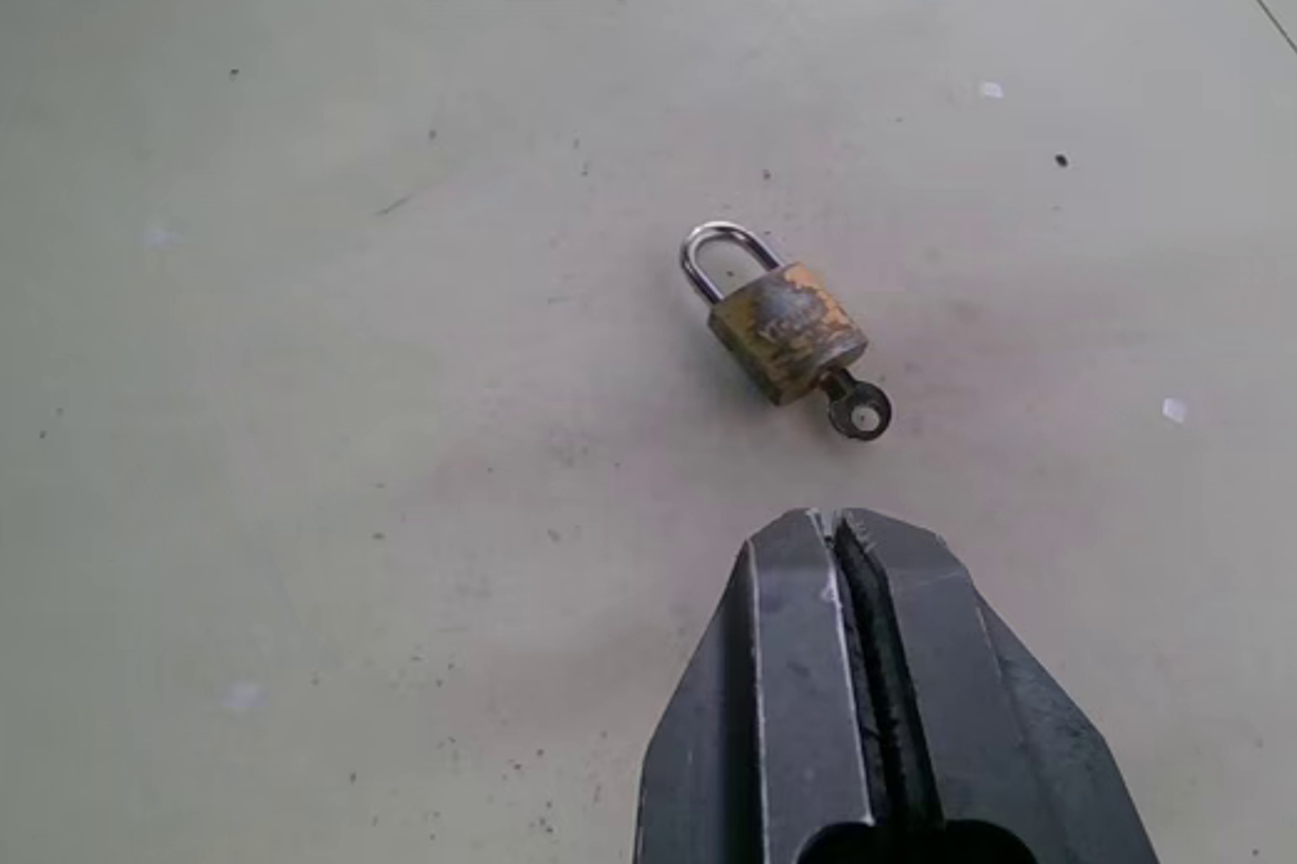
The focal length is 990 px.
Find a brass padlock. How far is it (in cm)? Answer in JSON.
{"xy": [787, 332], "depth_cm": 19.7}
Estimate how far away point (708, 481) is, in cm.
19.3
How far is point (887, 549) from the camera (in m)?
0.081
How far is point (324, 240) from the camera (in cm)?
20.3
